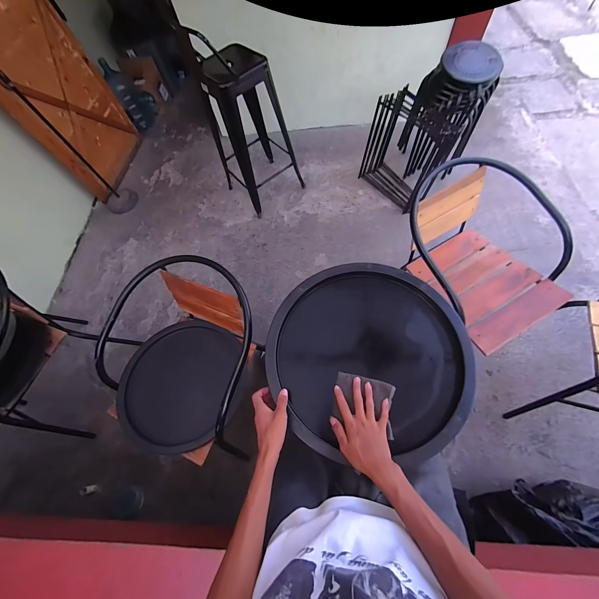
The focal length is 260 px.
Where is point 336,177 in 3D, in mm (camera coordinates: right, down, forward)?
(269, -885, 1894)

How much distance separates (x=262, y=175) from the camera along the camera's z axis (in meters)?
1.964

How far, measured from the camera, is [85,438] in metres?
1.321

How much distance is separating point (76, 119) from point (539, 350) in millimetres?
2975

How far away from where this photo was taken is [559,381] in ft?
3.939

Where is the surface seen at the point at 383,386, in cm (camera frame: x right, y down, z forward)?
(18.6, 19.2, 57.8)

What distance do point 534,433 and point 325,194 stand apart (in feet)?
5.671

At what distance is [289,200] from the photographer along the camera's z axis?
6.043 ft

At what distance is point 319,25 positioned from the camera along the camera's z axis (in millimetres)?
1592

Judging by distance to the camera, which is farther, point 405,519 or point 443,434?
point 443,434

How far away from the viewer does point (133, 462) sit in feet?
3.874

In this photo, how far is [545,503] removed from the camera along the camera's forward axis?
0.840 meters

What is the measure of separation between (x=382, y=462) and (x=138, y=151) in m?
2.758

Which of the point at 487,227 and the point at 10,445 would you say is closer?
the point at 10,445

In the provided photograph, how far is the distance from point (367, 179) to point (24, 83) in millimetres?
2020

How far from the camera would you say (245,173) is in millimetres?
1539

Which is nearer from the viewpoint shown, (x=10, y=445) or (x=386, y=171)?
(x=10, y=445)

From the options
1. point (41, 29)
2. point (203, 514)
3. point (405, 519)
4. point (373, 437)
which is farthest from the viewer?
point (41, 29)

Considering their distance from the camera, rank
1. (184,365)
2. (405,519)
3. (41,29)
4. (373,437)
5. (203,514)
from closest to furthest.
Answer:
(405,519), (373,437), (184,365), (203,514), (41,29)

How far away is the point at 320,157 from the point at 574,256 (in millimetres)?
1718

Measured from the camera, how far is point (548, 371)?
1.227m

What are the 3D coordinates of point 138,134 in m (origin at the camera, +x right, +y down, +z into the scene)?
(-1.365, -1.398, 2.217)

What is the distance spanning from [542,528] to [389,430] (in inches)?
29.21
